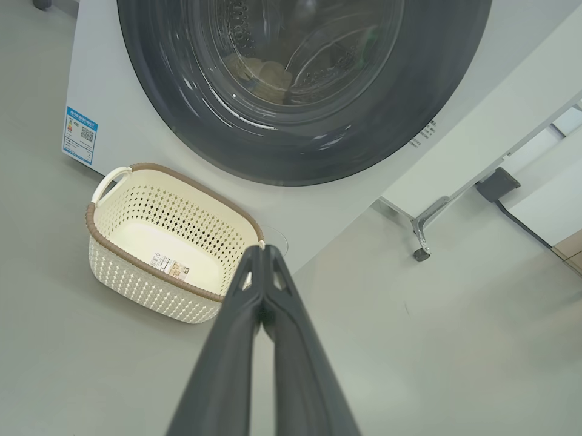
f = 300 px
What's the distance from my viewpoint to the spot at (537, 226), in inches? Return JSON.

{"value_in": 137.9}

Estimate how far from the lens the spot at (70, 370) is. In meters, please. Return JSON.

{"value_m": 0.386}

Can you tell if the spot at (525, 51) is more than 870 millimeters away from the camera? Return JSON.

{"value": false}

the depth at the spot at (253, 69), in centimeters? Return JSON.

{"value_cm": 47.3}

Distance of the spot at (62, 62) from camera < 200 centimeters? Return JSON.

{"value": true}

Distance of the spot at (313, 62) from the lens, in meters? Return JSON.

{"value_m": 0.452}

